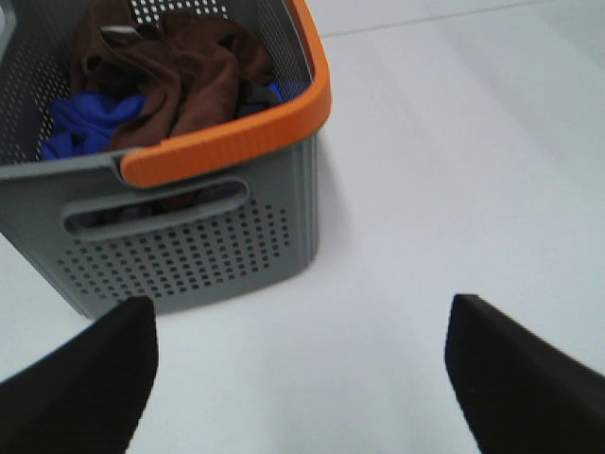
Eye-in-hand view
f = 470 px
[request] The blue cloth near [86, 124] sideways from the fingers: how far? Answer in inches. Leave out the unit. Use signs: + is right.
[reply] -8.0
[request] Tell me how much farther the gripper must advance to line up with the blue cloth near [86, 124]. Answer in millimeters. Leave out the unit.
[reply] 357
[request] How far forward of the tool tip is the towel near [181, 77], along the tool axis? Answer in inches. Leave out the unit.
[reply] 15.3
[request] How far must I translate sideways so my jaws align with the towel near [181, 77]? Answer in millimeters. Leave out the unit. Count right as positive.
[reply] -115
